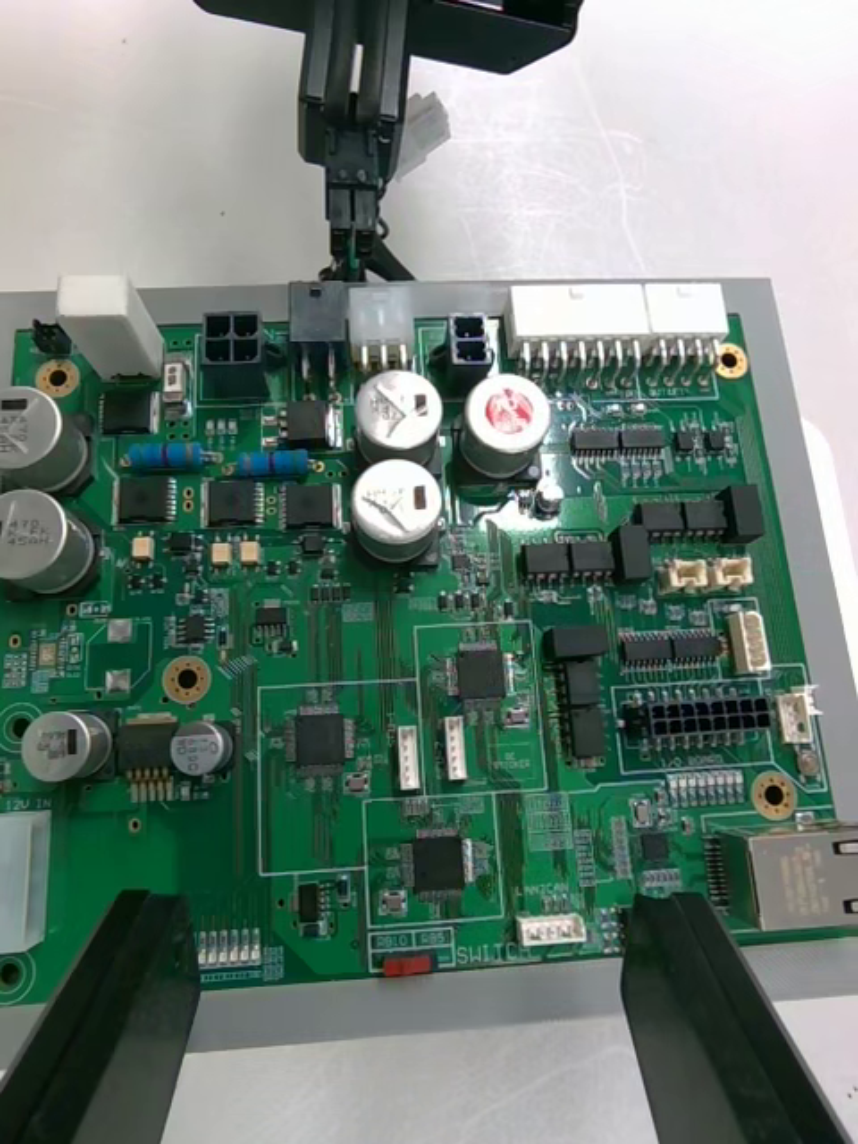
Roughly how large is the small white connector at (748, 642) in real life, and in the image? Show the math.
True span ≈ 1.3 cm
Endpoints: (743, 612), (754, 672)
Span in the image = √((754 − 743)² + (672 − 612)²) = 61 px
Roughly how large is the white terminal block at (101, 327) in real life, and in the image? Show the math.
True span ≈ 2.0 cm
Endpoints: (61, 327), (156, 327)
Span in the image = 156 − 61 = 95 px
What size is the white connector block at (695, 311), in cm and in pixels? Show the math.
True span ≈ 1.8 cm
Endpoints: (647, 311), (726, 311)
Span in the image = 726 − 647 = 79 px
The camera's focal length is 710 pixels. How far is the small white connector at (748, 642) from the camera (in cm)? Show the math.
Distance = focal length × true span / span in the image = 710 × 1.3 / 61 = 15.1 cm
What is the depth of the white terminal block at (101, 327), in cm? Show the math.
Distance = focal length × true span / span in the image = 710 × 2.0 / 95 = 14.9 cm
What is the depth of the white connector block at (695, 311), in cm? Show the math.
Distance = focal length × true span / span in the image = 710 × 1.8 / 79 = 16.2 cm
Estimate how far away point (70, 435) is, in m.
0.143
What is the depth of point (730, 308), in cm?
17.1
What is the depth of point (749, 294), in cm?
17.3
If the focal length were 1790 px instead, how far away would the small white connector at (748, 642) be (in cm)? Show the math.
Distance = focal length × true span / span in the image = 1790 × 1.3 / 61 = 38.1 cm
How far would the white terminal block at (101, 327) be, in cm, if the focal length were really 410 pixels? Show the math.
Distance = focal length × true span / span in the image = 410 × 2.0 / 95 = 8.6 cm
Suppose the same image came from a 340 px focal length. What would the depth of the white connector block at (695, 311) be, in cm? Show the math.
Distance = focal length × true span / span in the image = 340 × 1.8 / 79 = 7.7 cm
